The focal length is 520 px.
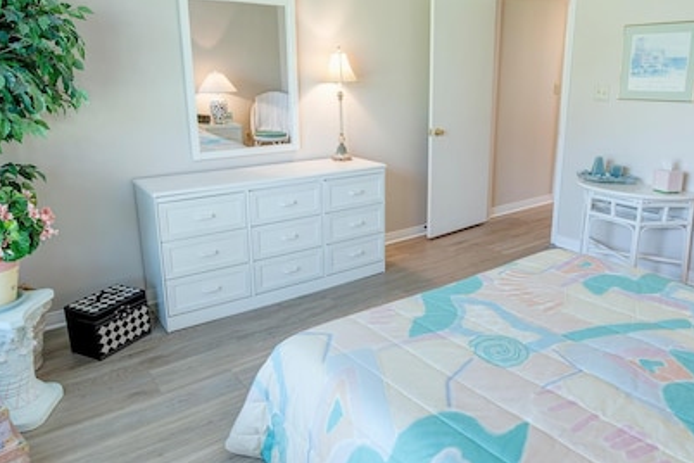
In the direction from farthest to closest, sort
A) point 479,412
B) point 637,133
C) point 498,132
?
1. point 498,132
2. point 637,133
3. point 479,412

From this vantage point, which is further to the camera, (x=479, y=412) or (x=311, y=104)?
(x=311, y=104)

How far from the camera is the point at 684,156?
324cm

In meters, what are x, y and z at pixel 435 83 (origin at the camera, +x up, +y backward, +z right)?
(1.20, -4.07, 0.73)

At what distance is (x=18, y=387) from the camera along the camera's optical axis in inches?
92.1

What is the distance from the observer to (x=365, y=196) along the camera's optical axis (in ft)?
11.6

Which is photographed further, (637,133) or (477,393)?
(637,133)

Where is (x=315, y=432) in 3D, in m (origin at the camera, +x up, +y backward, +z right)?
(-0.55, -1.50, -0.08)

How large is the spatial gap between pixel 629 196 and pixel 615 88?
92 cm

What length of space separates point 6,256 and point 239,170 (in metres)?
1.52

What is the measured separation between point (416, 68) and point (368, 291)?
1917 mm

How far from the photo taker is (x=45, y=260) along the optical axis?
3.02m

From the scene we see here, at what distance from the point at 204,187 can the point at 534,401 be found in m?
2.14

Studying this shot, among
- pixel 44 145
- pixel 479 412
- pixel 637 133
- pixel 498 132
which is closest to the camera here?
pixel 479 412

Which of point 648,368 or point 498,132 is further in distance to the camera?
point 498,132

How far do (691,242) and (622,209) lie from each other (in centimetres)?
50

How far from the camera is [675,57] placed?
315cm

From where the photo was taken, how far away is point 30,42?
231 centimetres

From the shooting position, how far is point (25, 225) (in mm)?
2161

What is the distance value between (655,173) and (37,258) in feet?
12.3

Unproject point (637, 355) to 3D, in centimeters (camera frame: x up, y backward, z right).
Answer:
(-37, -150, 87)

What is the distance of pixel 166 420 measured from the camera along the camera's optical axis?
91.5 inches

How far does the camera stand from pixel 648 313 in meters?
1.75
